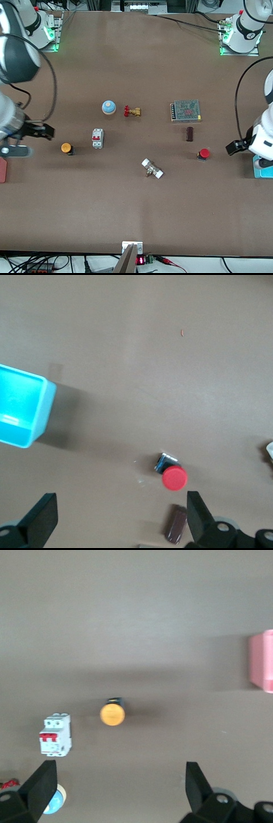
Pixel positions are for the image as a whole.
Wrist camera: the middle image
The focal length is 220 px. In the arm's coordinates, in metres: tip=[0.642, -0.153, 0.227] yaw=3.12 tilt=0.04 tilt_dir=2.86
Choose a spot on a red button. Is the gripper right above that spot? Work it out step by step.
Red button: at (174, 478)
Spot straight below the gripper: (126, 435)
Error right in the picture ≈ 0.075 m
Error up in the picture ≈ -0.054 m
Picture right, in the arm's axes = (cos(yaw), sin(yaw)) = (cos(3.12), sin(3.12)) = (-1.000, 0.022)
Picture up, in the arm's axes = (-sin(yaw), cos(yaw)) = (-0.022, -1.000)
Move = error right * picture right + error up * picture up = 0.075 * (-1.000, 0.022) + (-0.054) * (-0.022, -1.000) = (-0.074, 0.056) m
Target = tip + move = (0.642, -0.153) + (-0.074, 0.056) = (0.568, -0.097) m
Length of the move = sqrt((-0.074)^2 + 0.056^2) = 0.093 m
Lined up (within 0.02 m)? 0.093 >= 0.02, so no
